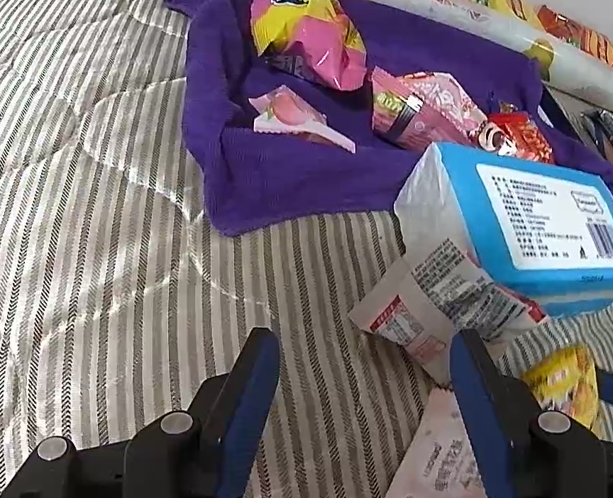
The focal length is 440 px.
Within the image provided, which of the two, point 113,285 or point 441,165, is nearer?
point 113,285

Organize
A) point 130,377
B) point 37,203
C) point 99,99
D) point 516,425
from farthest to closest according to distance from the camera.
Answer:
point 99,99
point 37,203
point 130,377
point 516,425

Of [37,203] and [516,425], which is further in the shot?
[37,203]

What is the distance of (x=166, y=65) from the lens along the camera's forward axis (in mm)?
276

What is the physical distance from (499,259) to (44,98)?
0.281m

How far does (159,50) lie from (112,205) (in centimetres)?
14.3

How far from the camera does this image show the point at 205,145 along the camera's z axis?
19.9 cm

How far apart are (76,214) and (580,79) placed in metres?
0.556

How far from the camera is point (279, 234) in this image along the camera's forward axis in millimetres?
229

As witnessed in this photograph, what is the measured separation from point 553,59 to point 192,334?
18.93 inches

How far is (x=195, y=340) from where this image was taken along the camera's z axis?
0.186 m

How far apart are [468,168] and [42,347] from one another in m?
0.221

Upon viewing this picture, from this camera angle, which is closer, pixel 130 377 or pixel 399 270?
pixel 130 377

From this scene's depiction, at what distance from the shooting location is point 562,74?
435 mm

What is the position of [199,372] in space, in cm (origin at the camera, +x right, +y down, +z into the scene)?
(-4.7, 5.2, 17.8)

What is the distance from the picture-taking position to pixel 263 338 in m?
0.112

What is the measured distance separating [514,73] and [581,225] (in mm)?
248

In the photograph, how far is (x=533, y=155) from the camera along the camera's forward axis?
11.57 inches

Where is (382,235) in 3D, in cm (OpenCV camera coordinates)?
(4.4, -0.7, 24.9)

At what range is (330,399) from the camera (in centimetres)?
18.7

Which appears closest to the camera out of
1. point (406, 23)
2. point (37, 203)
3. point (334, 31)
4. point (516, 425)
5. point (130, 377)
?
point (516, 425)

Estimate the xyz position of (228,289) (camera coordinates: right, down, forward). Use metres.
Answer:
(-0.037, 0.019, 0.205)

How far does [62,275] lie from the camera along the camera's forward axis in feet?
0.596
